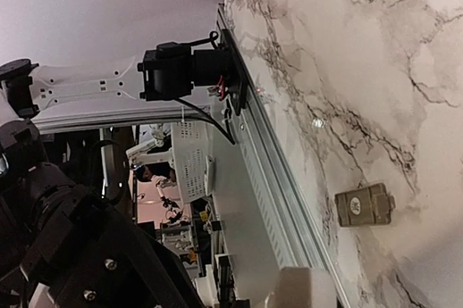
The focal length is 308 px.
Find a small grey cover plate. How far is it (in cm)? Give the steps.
Position in the image: (363, 207)
Edges: (362, 187), (365, 225)
Size in the image = sqrt((365 - 362)^2 + (225 - 187)^2) = 38 px
Actual size: about 2.4 cm
Distance from the camera = focal length * actual size / size in the image = 308 * 2.4 / 38 = 19.5 cm
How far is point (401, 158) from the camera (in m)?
0.150
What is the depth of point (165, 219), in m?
3.512
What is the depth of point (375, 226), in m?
0.173
